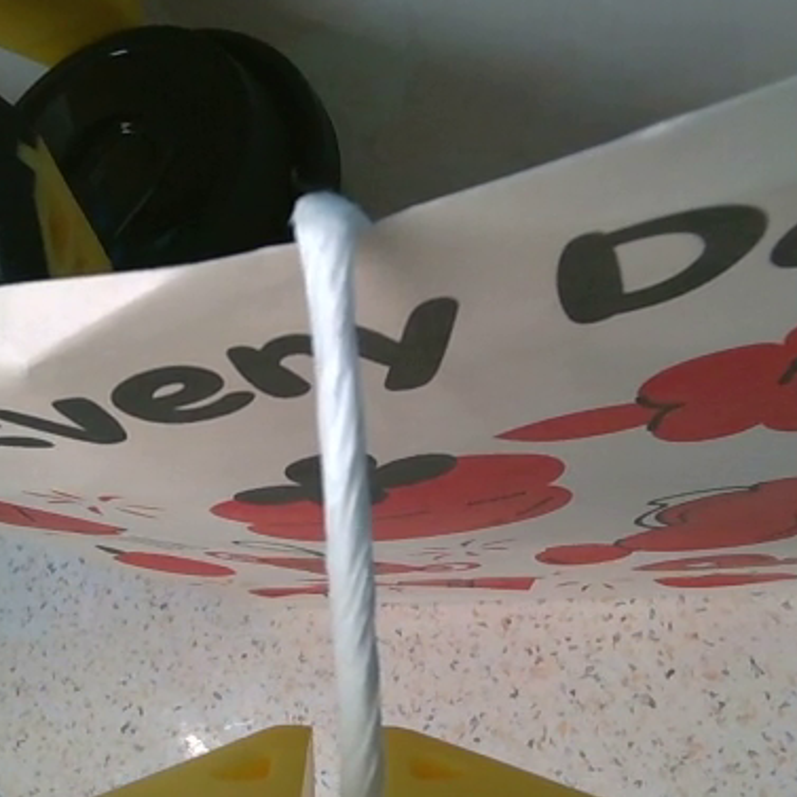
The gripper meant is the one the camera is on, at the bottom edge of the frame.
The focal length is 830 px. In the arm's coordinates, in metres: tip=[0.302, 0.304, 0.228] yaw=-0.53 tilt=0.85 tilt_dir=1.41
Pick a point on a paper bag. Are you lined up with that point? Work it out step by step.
Paper bag: at (533, 347)
Where the gripper would land if lowered vertically: (576, 741)
Error right in the image ≈ 0.027 m, after correcting for the viewing angle (in raw pixels, the point is left of the landing spot)
Error up in the image ≈ 0.040 m
Image right, in the arm's axes = (cos(yaw), sin(yaw)) = (cos(-0.53), sin(-0.53)) = (0.863, -0.506)
Image up, in the arm's axes = (-sin(yaw), cos(yaw)) = (0.506, 0.863)
Move = error right × image right + error up × image up = 0.027 × (0.863, -0.506) + 0.040 × (0.506, 0.863) = (0.044, 0.021) m
Goal = tip + move = (0.302, 0.304) + (0.044, 0.021) = (0.346, 0.325) m
Length of the move = √(0.044² + 0.021²) = 0.049 m
Lined up (within 0.02 m)? 0.049 ≥ 0.02, so no
